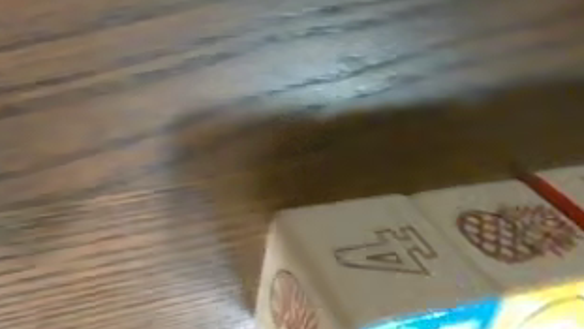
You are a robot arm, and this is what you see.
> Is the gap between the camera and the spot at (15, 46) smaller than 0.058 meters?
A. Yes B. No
B. No
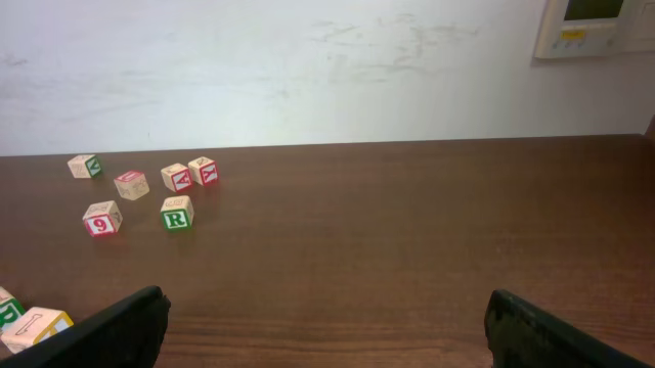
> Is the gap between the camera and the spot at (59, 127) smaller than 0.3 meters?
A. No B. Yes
A. No
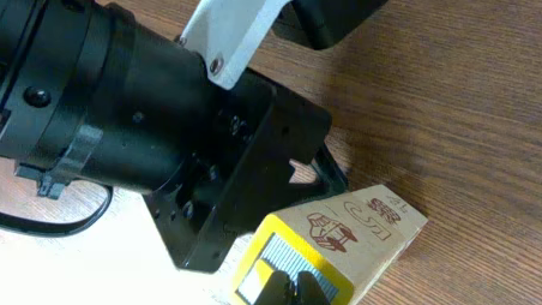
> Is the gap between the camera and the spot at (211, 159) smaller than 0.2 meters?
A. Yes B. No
A. Yes
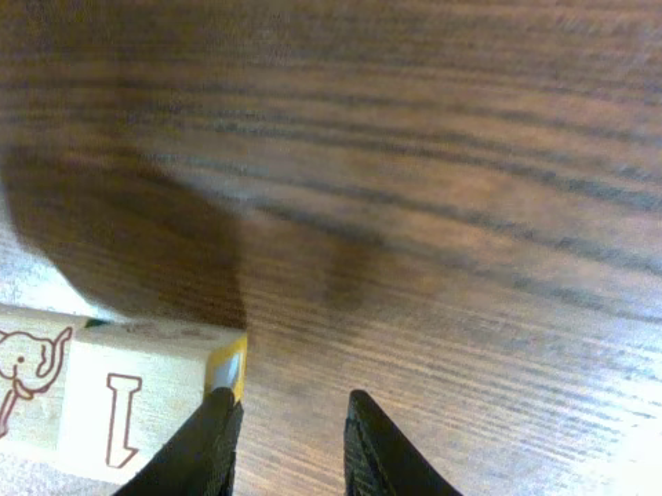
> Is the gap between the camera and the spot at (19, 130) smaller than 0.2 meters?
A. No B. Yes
B. Yes
